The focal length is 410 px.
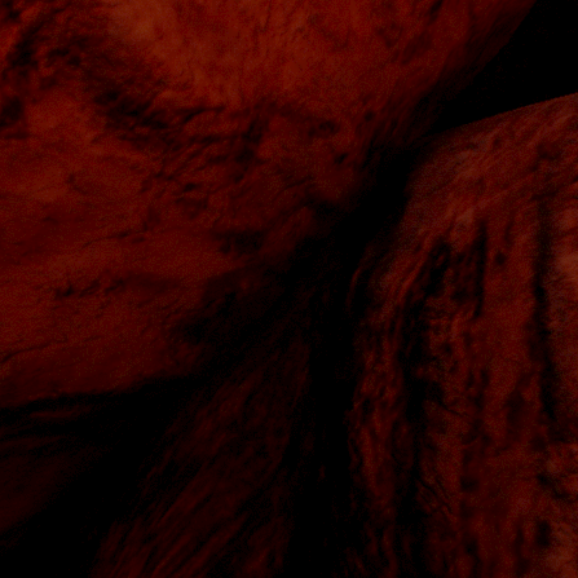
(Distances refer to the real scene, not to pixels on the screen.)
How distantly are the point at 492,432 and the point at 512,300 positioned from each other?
0.56 m

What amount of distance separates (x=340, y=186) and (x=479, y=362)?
1.77 m

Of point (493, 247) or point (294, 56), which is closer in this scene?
point (493, 247)

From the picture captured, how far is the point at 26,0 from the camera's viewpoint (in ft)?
5.21

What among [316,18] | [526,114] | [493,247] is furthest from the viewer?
[526,114]

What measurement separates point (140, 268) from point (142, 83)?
1.00 m

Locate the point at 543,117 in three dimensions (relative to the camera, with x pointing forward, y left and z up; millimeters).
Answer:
(2750, -1648, 1096)

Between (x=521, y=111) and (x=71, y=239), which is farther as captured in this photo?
(x=521, y=111)

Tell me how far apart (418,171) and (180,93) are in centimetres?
180

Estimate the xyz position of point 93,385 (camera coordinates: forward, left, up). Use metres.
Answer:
(2.70, 1.28, -0.65)

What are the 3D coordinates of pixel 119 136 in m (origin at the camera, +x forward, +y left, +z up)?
(2.01, 0.79, 0.70)

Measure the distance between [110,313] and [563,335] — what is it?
2349mm

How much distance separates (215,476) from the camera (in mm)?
2489

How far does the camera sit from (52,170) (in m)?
1.98

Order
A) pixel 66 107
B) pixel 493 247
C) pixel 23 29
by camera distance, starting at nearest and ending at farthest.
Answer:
pixel 23 29, pixel 66 107, pixel 493 247

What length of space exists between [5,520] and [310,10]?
411 centimetres

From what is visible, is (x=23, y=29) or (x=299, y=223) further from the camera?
(x=299, y=223)

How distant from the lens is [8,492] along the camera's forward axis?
3.07m

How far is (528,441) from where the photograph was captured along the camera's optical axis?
137cm

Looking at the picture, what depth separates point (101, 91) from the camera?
1860 mm

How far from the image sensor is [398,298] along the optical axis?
7.02ft

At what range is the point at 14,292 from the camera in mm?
2238

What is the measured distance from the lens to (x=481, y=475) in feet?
4.58
